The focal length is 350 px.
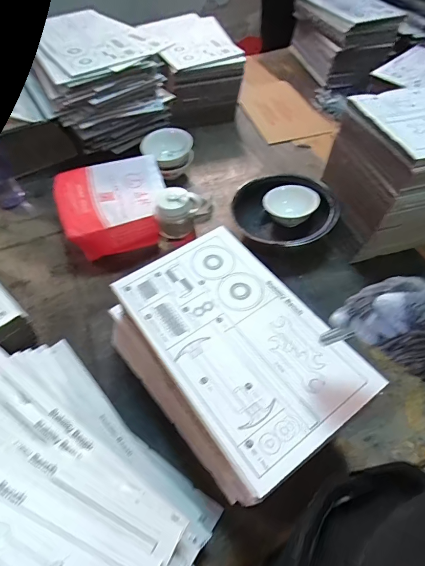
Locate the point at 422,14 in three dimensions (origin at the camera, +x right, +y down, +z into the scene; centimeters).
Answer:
(82.9, -106.1, 140.1)

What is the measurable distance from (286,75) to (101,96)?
38.19 inches

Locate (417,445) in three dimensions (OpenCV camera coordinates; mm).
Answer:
(357, 284, 620)

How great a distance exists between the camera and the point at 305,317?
0.543 meters

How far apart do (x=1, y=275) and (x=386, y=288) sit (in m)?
0.851

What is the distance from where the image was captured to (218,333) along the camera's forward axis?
1.737ft

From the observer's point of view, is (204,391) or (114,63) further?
(114,63)

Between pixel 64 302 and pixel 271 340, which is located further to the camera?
pixel 64 302

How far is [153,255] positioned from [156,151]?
373mm

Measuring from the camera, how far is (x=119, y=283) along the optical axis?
58.4 centimetres

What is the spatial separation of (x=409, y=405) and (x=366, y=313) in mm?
393

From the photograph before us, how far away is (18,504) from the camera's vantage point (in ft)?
1.135

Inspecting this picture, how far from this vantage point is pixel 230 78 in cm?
113.2

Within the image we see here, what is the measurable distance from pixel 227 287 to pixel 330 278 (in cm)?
36.6

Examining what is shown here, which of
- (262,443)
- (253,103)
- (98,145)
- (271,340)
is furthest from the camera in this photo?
(253,103)

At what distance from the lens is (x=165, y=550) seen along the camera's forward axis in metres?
0.330

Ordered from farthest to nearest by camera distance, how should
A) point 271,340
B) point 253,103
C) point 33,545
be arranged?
point 253,103, point 271,340, point 33,545

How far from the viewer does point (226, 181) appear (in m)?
1.052

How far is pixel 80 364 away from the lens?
63.5 cm

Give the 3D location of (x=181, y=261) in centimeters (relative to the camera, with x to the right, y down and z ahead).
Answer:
(-5.5, -3.8, 61.5)

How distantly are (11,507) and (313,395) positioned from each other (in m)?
0.359

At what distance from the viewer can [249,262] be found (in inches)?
23.80

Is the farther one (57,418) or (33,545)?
(57,418)
